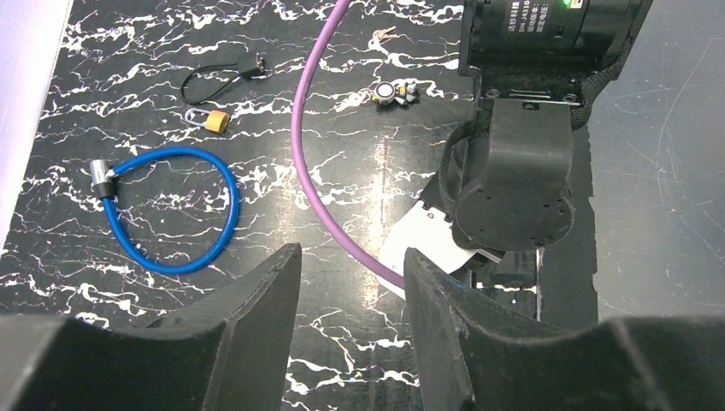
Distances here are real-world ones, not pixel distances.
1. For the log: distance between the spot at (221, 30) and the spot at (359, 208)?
Approximately 36.8 cm.
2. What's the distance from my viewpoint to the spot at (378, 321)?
It's about 41.4 cm away.
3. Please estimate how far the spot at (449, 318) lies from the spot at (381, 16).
Somewhere around 51.5 cm.
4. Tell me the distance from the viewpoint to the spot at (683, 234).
36.3 cm.
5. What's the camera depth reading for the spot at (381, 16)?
Roughly 50.5 cm from the viewpoint.
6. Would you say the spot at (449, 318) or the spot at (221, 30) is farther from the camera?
It would be the spot at (221, 30).
